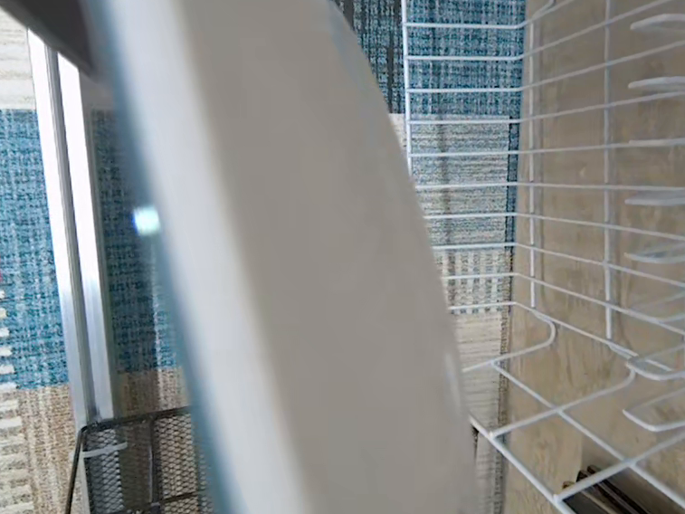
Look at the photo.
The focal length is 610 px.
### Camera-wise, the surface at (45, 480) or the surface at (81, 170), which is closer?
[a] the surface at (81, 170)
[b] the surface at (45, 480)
[a]

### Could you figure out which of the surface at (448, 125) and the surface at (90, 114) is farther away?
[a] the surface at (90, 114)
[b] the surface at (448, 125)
[b]

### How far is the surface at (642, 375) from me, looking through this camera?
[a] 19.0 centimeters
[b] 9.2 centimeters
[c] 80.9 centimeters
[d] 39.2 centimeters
[d]

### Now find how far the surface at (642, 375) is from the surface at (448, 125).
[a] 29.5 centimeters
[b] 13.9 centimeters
[a]

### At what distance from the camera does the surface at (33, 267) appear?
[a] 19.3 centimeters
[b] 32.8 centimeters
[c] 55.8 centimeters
[c]

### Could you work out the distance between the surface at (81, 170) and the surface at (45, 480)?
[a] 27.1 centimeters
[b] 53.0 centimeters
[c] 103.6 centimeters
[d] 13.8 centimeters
[a]

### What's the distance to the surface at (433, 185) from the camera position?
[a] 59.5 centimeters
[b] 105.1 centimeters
[a]

